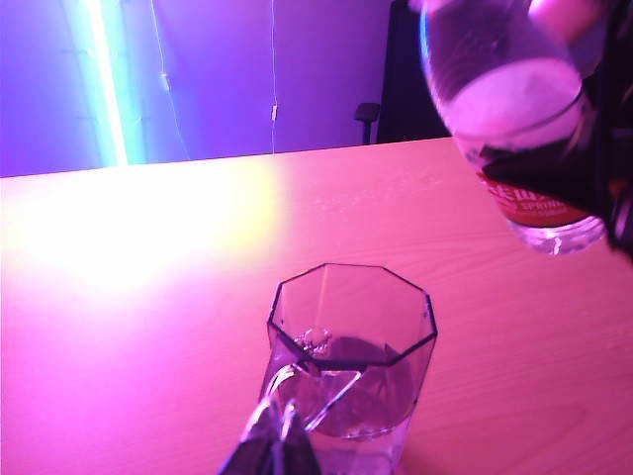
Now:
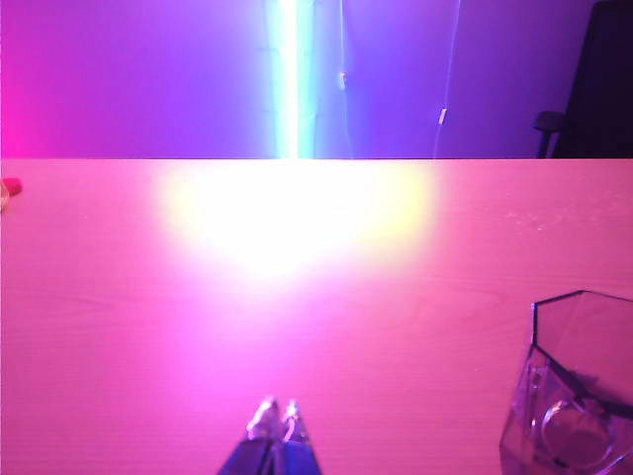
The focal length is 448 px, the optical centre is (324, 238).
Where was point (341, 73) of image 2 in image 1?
[163, 75]
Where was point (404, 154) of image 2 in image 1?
[243, 153]
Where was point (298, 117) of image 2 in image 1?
[122, 122]
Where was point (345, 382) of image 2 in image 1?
[140, 395]
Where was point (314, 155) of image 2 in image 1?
[146, 160]
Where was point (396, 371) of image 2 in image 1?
[195, 372]
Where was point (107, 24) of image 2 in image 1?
out of view
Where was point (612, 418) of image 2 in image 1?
[322, 373]
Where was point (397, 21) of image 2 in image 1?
[213, 19]
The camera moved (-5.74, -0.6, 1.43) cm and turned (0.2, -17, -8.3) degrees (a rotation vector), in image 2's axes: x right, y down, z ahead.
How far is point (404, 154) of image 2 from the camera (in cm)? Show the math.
In image 1: (243, 153)
Lens distortion: small
Corrected for the turn = (243, 153) rotated by (-0.2, 17, 8.3) degrees = (390, 154)
Parallax in x = 390 - 404 = -14 px
Pixels from centre = 390 - 324 = 66 px
Depth = (focal length × move right - pixels from centre × move ahead) / parallax = (448 × (-5.74) - 66 × 1.43) / (-14) = (-2571.52 - 94.38) / (-14) = -2665.9 / (-14) = 190.4 cm
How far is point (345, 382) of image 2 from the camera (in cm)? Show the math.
In image 1: (140, 395)
Lens distortion: small
Corrected for the turn = (140, 395) rotated by (-0.2, 17, 8.3) degrees = (263, 368)
Parallax in x = 263 - 345 = -82 px
Pixels from centre = 263 - 324 = -61 px
Depth = (focal length × move right - pixels from centre × move ahead) / parallax = (448 × (-5.74) - (-61) × 1.43) / (-82) = (-2571.52 - (-87.23)) / (-82) = -2484.29 / (-82) = 30.3 cm
